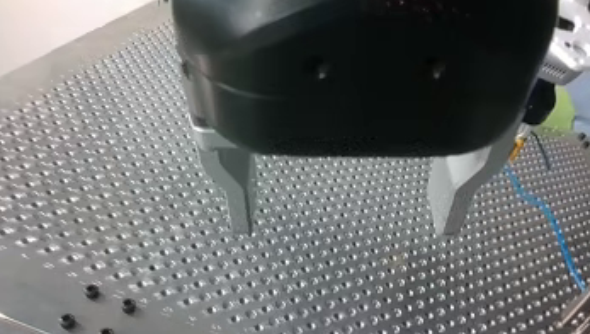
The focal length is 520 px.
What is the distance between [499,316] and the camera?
1.587ft

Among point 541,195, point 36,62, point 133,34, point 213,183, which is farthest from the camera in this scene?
point 133,34

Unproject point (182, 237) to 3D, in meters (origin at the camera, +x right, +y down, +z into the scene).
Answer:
(-0.101, 0.064, 0.468)

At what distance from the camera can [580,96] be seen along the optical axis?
40.15 inches

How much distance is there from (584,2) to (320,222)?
307 millimetres

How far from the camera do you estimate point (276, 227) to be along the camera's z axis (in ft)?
1.678

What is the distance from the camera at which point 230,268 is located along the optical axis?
0.452 metres

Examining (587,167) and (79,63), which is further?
(587,167)

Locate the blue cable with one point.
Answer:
(561,241)

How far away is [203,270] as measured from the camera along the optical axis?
1.458 ft

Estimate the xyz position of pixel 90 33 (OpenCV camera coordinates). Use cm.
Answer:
(-28.9, -18.9, 75.4)

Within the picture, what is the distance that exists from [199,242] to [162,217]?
47 mm

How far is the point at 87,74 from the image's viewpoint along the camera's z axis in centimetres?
66.0

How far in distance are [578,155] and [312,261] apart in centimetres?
58.0

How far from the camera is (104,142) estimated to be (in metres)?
0.556

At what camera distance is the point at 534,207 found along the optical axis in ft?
2.186

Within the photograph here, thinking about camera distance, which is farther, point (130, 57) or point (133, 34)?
point (133, 34)

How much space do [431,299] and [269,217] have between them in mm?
176
